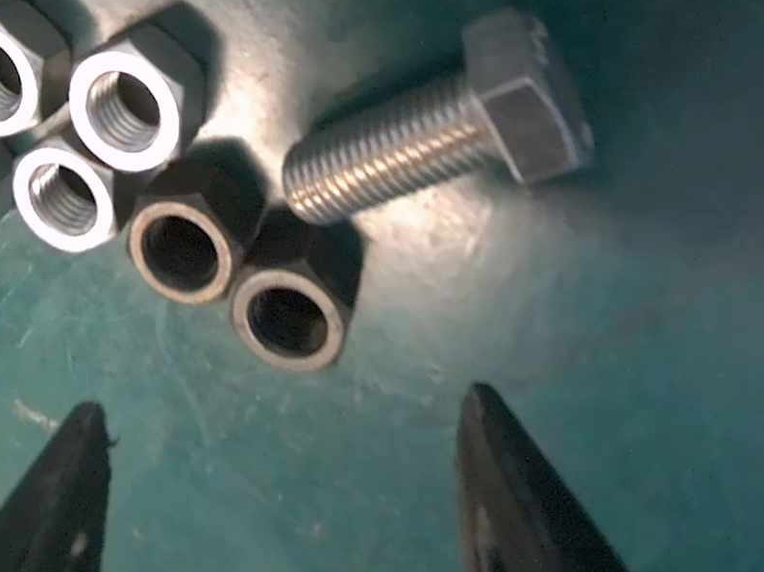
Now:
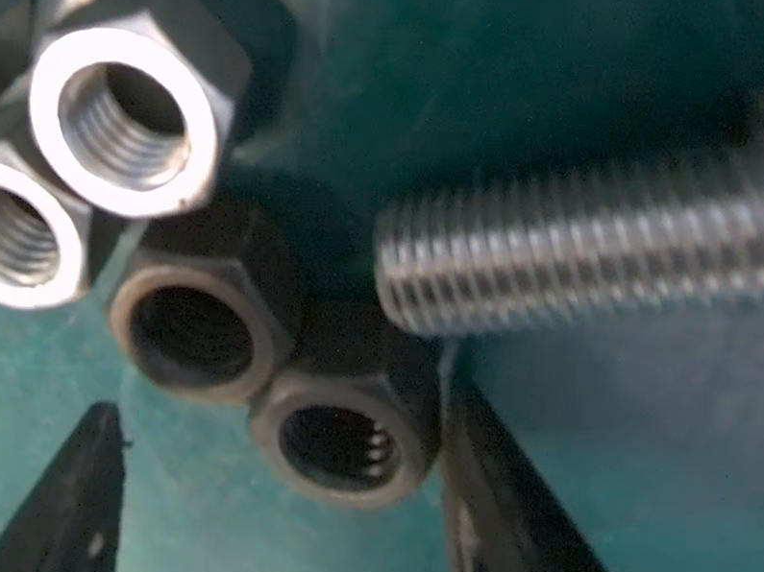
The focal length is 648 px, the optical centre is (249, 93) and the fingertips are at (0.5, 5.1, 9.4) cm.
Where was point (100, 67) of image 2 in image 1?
[110, 77]
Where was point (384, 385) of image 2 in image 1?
[306, 267]
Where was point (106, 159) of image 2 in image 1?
[116, 137]
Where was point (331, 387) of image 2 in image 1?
[272, 273]
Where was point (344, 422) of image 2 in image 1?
[287, 301]
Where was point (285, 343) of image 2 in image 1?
[237, 248]
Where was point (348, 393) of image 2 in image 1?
[284, 276]
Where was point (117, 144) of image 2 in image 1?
[121, 127]
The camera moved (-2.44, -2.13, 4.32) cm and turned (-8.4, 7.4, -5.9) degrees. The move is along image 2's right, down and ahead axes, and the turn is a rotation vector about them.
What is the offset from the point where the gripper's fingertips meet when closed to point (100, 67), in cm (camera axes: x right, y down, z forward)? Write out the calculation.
Same point in image 1: (110, 77)
Lens distortion: small
With the camera's turn undone = (110, 77) rotated by (8.4, -7.4, 5.9) degrees = (24, -41)
Parallax in y = -41 - 67 = -108 px
Pixels from centre = -41 - 93 = -134 px
Depth = (focal length × move down - pixels from centre × move ahead) / parallax = (648 × (-2.13) - (-134) × 4.32) / (-108) = (-1380.24 - (-578.88)) / (-108) = -801.36 / (-108) = 7.4 cm
Right of the camera = (x - centre x) × depth / focal length = (100 - 249) × 7.4 / 648 = -1.7 cm
Down from the camera = (y - centre y) × depth / focal length = (67 - 93) × 7.4 / 648 = -0.3 cm
From the fingertips = (right, down, depth) - fingertips = (-1.7, -0.3, 7.4) - (0.5, 5.1, 9.4) = (-2.2, -5.4, -2.0) cm
Between the fingers? no
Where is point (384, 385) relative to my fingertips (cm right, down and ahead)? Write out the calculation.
Same point in image 1: (306, 267)
Lens distortion: small
With the camera's turn undone = (306, 267) rotated by (8.4, -7.4, 5.9) degrees = (209, 169)
Parallax in y = 169 - 385 = -216 px
Pixels from centre = 169 - 93 = 76 px
Depth = (focal length × move down - pixels from centre × move ahead) / parallax = (648 × (-2.13) - 76 × 4.32) / (-216) = (-1380.24 - 328.32) / (-216) = -1708.56 / (-216) = 7.9 cm
Right of the camera ≈ 1.7 cm
Down from the camera ≈ 3.3 cm
From the fingertips = (right, down, depth) - fingertips = (1.7, 3.3, 7.9) - (0.5, 5.1, 9.4) = (1.2, -1.8, -1.5) cm
Between the fingers? no
